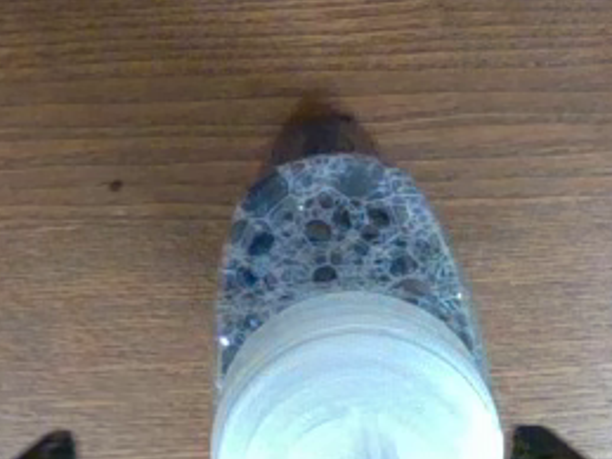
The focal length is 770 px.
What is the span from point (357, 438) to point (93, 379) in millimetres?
162

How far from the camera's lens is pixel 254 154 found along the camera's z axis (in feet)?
0.74

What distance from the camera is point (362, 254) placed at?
128 mm

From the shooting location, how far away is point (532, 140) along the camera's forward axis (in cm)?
22.4

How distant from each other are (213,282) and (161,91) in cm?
5.9

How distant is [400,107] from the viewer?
224 millimetres

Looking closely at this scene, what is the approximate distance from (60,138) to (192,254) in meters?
0.05

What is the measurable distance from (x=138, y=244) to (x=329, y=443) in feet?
0.48

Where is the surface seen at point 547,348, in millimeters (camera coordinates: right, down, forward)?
(74, 36, 236)

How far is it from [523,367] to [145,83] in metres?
0.14

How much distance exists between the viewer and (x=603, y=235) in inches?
9.00

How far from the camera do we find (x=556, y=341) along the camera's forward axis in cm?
23.5

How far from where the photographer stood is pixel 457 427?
10.4 centimetres

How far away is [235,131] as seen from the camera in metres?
0.23

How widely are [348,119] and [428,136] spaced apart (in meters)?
0.02

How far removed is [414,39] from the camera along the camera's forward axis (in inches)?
8.66

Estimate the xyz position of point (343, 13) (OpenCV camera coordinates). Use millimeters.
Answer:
(11, -63, 219)

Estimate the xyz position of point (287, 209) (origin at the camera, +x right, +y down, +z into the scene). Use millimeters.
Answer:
(-3, -3, 130)

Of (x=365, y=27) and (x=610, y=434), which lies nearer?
(x=365, y=27)
